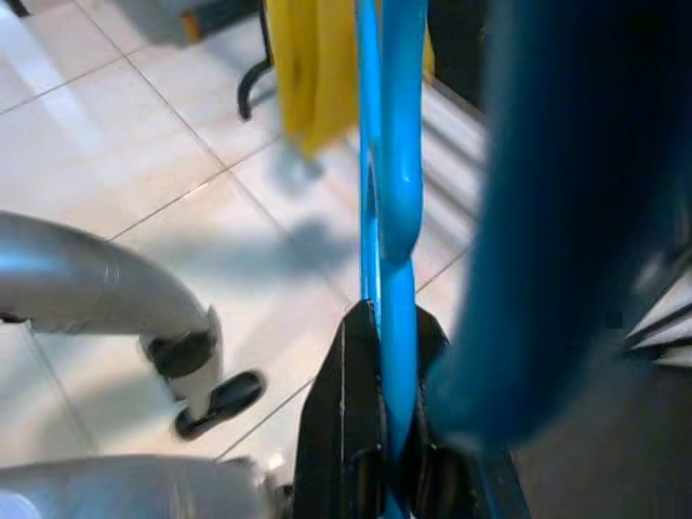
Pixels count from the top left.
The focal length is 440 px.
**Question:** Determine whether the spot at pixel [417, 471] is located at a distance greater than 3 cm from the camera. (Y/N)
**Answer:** Y

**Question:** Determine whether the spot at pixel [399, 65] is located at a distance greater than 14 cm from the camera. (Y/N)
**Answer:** N

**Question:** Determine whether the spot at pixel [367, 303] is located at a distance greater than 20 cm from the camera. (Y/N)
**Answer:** N

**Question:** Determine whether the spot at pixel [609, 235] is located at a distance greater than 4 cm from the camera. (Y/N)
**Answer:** Y

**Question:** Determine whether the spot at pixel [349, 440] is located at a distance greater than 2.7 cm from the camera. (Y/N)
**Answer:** Y

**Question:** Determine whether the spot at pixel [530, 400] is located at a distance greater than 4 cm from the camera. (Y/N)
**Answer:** Y

